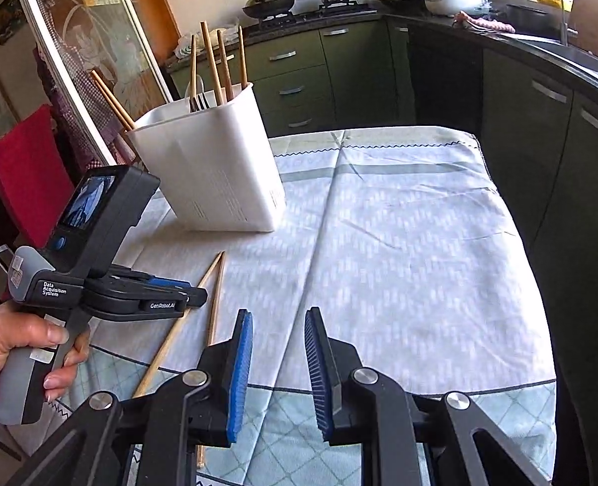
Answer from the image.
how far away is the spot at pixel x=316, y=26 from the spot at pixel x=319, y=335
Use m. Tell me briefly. The distance from the spot at pixel x=319, y=335 to the spot at pixel x=316, y=26 is 1.753 metres.
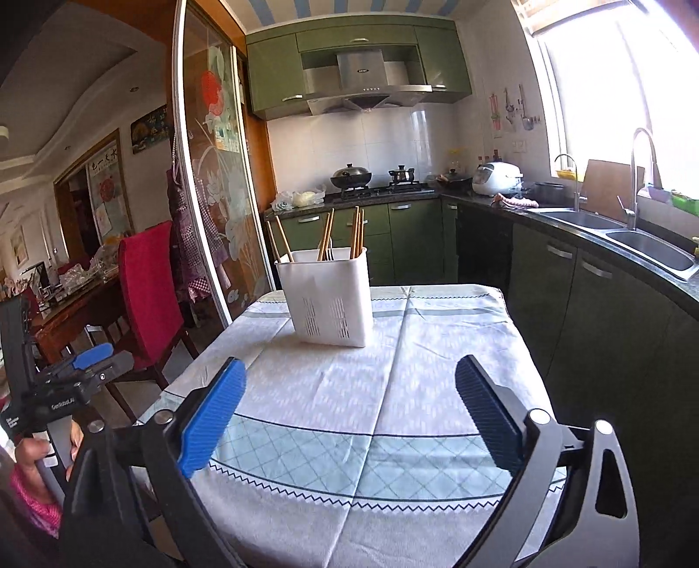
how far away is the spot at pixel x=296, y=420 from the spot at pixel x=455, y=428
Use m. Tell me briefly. The distance from the spot at pixel x=455, y=428 to the spot at pixel x=296, y=420 is 0.203 metres.
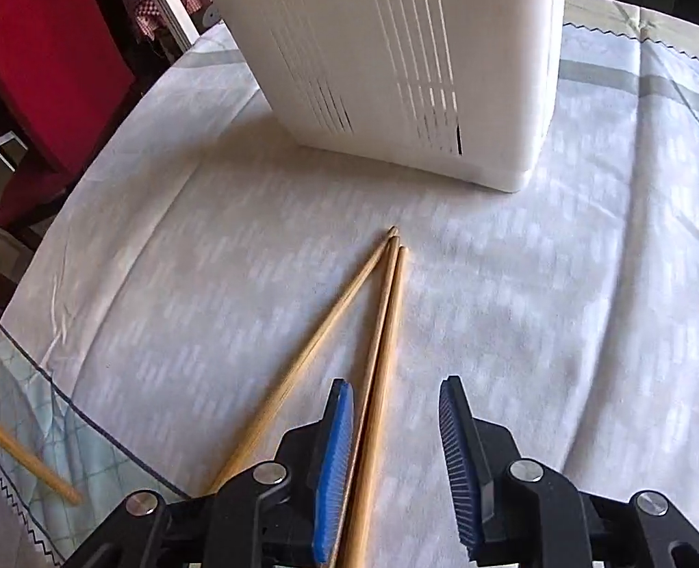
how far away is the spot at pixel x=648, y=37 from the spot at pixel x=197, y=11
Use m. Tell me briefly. The distance from the spot at pixel x=197, y=11 to the spot at pixel x=648, y=37 is 0.970 metres.
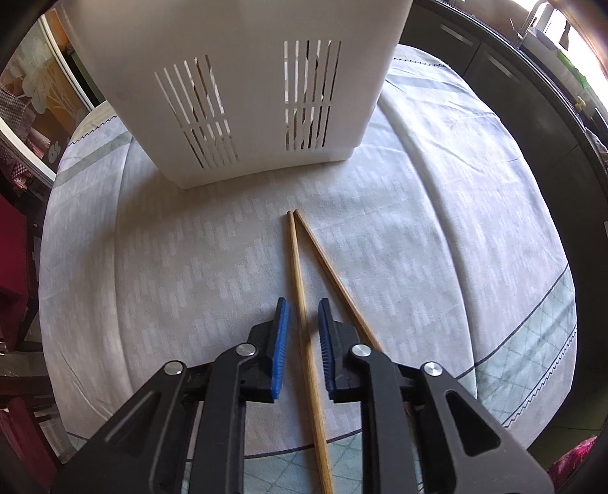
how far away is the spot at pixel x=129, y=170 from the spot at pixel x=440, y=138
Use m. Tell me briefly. The distance from the spot at pixel x=440, y=138 to the spot at pixel x=129, y=170 is 0.288 metres.
